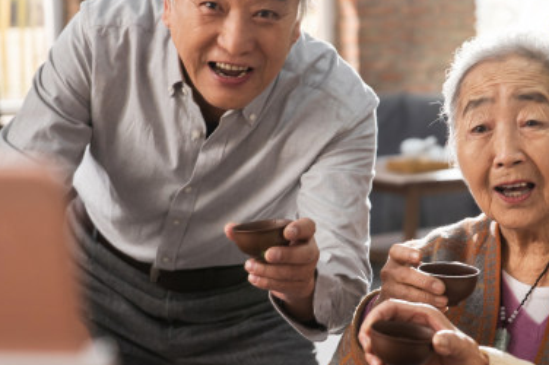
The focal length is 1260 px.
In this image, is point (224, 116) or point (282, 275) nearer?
point (282, 275)

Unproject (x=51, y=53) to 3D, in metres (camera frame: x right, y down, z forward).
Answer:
(-0.42, -0.24, 2.39)

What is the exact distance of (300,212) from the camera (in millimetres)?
2349

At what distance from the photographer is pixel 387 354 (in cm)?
142

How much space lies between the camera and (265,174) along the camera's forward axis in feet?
7.89

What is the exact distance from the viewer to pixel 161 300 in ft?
7.94

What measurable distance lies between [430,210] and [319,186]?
16.2 feet

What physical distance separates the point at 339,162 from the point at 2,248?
1.77m

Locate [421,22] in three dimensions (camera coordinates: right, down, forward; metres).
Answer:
(0.97, -1.06, 8.32)

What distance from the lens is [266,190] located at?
2409mm

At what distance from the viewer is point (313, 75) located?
7.87ft

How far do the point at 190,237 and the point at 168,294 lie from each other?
12 centimetres

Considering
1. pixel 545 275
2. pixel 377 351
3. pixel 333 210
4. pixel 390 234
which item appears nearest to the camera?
pixel 377 351

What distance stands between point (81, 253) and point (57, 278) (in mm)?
1986

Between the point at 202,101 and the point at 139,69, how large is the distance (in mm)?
134

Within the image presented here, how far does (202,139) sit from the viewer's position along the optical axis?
2.37m

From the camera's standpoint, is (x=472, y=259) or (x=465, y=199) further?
(x=465, y=199)

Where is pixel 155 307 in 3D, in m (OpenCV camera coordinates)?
(-0.23, 0.24, 2.42)

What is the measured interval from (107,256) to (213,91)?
1.71 ft

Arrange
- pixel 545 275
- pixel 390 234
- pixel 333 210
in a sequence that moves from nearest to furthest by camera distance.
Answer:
1. pixel 545 275
2. pixel 333 210
3. pixel 390 234

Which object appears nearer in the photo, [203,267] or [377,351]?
[377,351]

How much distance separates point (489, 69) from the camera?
78.0 inches

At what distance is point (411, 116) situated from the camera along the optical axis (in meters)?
7.27
